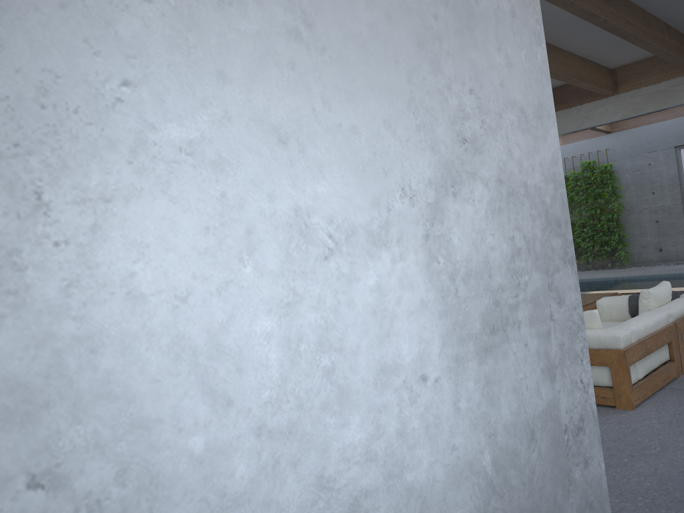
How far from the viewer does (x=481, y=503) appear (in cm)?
141

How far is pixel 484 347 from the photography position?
1472 mm

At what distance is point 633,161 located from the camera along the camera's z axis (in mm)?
13121

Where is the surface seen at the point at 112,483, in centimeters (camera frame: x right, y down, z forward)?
(-33, 32, 85)

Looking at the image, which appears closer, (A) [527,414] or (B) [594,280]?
(A) [527,414]

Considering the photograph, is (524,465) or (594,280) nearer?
(524,465)

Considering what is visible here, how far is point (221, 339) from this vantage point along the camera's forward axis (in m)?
0.98

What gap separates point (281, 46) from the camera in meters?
1.12

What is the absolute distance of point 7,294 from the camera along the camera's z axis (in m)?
0.78

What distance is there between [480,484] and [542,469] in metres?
0.28

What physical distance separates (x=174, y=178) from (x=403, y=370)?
0.63 m

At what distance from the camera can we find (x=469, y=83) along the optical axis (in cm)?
153

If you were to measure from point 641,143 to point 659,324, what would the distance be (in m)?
9.80

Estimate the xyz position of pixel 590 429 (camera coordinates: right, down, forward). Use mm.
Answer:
(753, 524, 1797)

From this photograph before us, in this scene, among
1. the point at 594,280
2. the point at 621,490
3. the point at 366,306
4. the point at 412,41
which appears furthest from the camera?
the point at 594,280

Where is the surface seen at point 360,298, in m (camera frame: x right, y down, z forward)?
(0.04, 0.09, 1.20)

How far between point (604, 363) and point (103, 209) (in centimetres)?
404

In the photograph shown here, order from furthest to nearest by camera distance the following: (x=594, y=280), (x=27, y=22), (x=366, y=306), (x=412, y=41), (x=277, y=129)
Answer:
(x=594, y=280), (x=412, y=41), (x=366, y=306), (x=277, y=129), (x=27, y=22)

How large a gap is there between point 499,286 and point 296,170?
69cm

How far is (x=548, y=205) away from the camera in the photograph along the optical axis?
175 centimetres

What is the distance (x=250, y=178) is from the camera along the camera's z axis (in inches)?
41.3

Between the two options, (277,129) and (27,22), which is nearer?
(27,22)

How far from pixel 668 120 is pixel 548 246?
12810 mm
